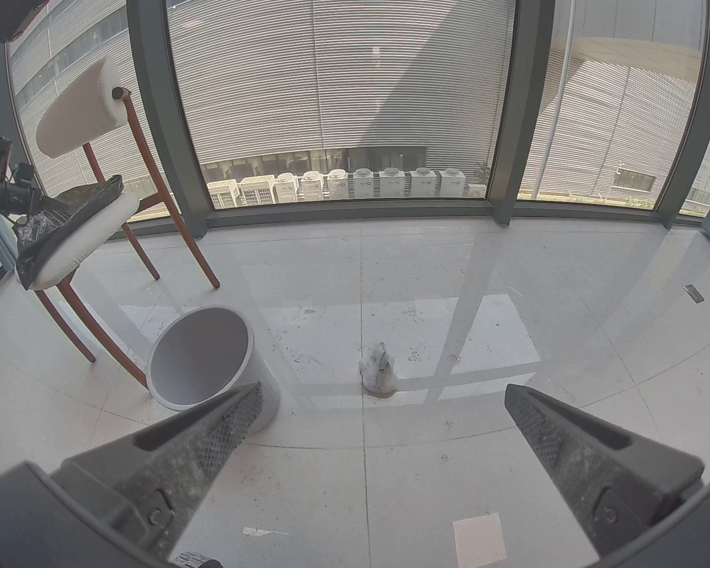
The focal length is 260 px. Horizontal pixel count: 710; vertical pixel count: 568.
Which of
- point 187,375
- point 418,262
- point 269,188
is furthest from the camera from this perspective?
point 269,188

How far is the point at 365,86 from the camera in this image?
2.734ft

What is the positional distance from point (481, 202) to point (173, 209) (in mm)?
1246

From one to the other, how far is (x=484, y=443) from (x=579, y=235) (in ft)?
3.614

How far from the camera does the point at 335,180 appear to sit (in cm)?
112.7

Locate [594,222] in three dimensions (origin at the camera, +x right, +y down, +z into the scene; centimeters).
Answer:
(131.2, -32.1, 102.3)

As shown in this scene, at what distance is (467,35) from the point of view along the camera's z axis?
2.142 ft

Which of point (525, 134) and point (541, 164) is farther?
point (541, 164)

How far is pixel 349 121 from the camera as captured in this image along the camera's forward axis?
937 mm

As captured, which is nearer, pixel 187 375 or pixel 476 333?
pixel 187 375

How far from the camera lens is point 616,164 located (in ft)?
2.920

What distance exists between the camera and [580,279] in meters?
0.761

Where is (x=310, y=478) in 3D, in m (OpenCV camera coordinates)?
(-0.103, 0.411, 0.475)

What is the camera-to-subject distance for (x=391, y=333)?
72.2 cm

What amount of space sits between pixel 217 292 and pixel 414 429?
0.781 meters

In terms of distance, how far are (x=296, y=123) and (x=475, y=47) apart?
78.8cm

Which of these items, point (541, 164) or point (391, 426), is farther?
point (541, 164)

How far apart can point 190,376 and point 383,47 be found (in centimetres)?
119.0

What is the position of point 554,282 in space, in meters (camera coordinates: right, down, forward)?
(0.726, 0.004, 0.775)

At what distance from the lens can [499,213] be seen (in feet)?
3.406

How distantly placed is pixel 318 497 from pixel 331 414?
0.187 m

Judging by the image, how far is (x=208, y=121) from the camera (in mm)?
925

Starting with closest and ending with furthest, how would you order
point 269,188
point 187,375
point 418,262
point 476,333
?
1. point 187,375
2. point 476,333
3. point 418,262
4. point 269,188
